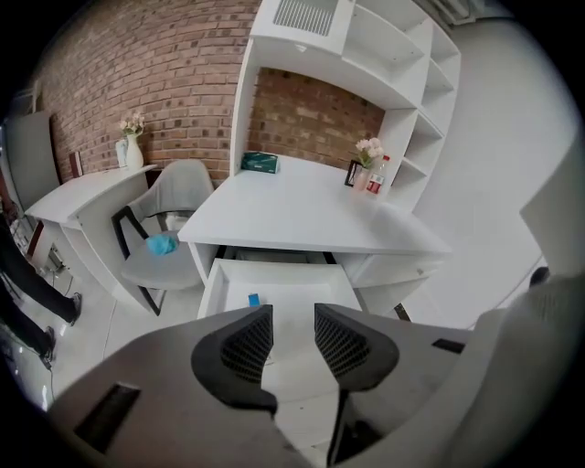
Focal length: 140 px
From the camera, how far is the bottle @ column 374, row 179 (inches)? Answer: about 24.1 inches
From the camera, how far is the tissue box @ column 261, row 163 (inches)? Answer: about 23.3 inches
From the camera, how far is the surface at column 211, row 132 (inches)? Answer: about 23.9 inches
From the camera, how far is the surface at column 380, row 292 (inches)? Answer: about 34.9 inches
From the camera, how far is the surface at column 357, row 206 (inches)? Answer: about 20.0 inches
From the camera, how far is the surface at column 419, row 231 (inches)? Answer: about 19.0 inches
does the camera sit more than 50 inches from the surface at column 236, row 155
Write 1 for yes and 0 for no. Answer: 0
Where along the depth axis is the surface at column 177, row 268, counting from the camera (inches)? Answer: about 18.6 inches
